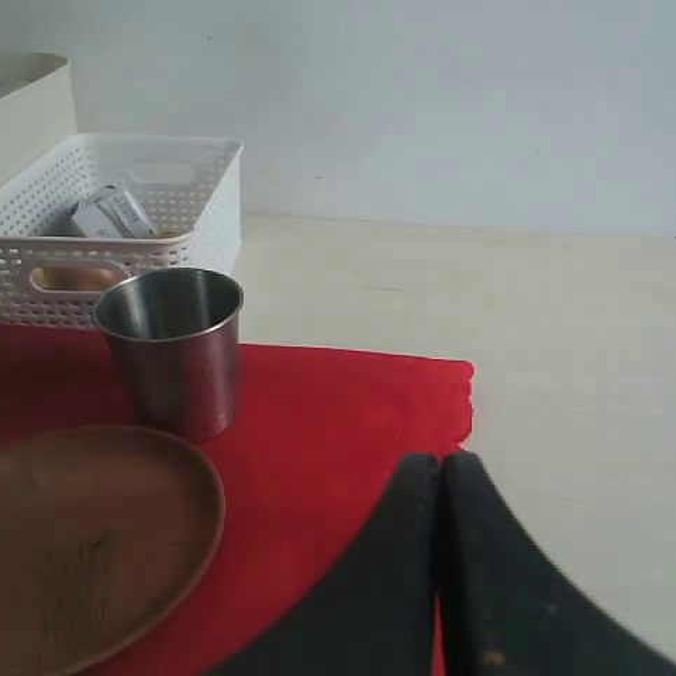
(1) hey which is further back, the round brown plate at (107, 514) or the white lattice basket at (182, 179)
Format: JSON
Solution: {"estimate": "white lattice basket"}
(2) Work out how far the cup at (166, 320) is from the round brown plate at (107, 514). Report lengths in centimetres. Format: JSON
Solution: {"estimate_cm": 11.7}
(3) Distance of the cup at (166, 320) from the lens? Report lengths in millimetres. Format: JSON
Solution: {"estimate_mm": 413}
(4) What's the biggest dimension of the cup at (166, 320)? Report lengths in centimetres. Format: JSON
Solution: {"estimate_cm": 9.3}
